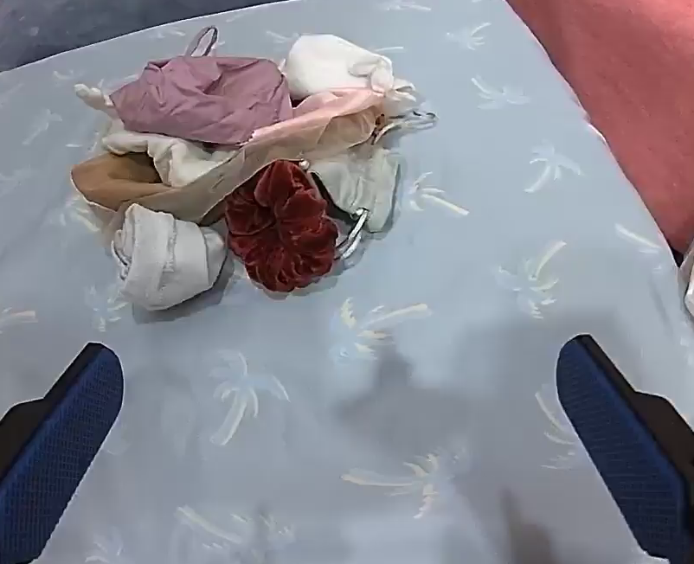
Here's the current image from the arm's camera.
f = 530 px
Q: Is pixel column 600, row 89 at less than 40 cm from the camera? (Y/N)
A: N
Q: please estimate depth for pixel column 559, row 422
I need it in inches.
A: approx. 9.5 in
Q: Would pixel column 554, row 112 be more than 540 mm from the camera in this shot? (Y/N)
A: N
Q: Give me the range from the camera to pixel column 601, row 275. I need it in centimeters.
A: approx. 28.4 cm
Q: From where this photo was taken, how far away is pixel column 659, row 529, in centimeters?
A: approx. 6.9 cm
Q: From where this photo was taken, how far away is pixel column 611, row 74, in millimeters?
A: approx. 483 mm
